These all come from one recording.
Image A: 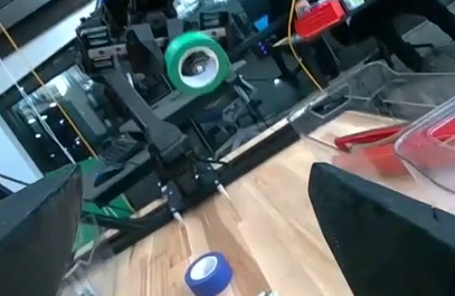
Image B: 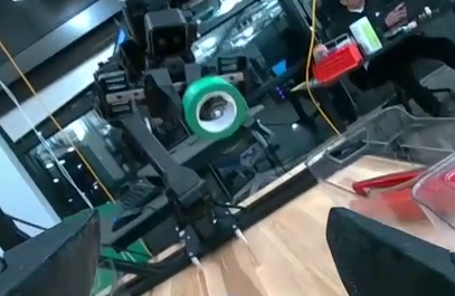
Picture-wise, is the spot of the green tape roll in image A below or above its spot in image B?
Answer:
above
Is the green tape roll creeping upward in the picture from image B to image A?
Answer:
yes
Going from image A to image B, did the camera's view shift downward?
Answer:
no
